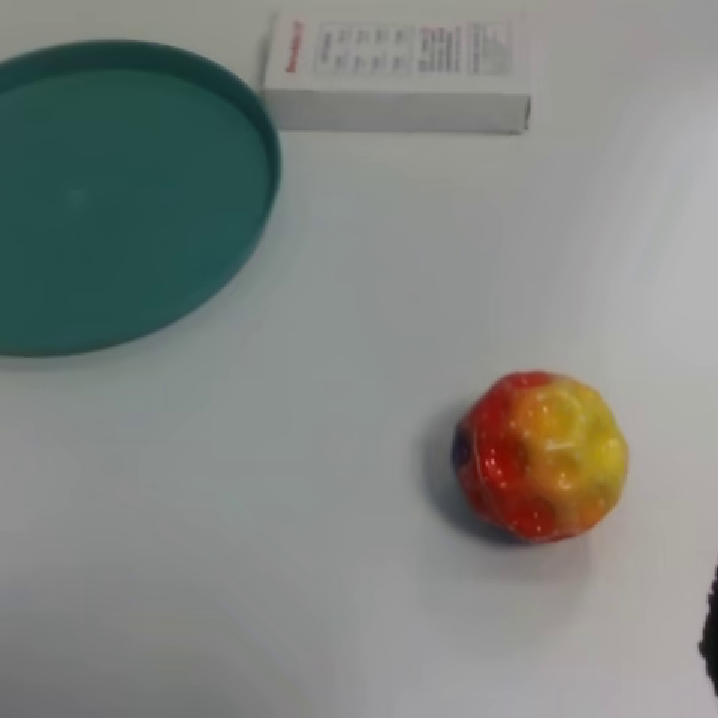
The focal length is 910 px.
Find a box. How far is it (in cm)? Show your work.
Position in the image: (413, 74)
Edge pixels: (267, 71), (530, 73)
Size in the image = √((530 - 267)² + (73 - 71)²) = 263 px
Physical size ≈ 14.9 cm
Distance from the camera = focal length × physical size / size in the image = 910 × 14.9 / 263 = 51.6 cm
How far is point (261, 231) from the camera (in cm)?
47.1
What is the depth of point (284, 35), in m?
0.544
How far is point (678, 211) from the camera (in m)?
0.492
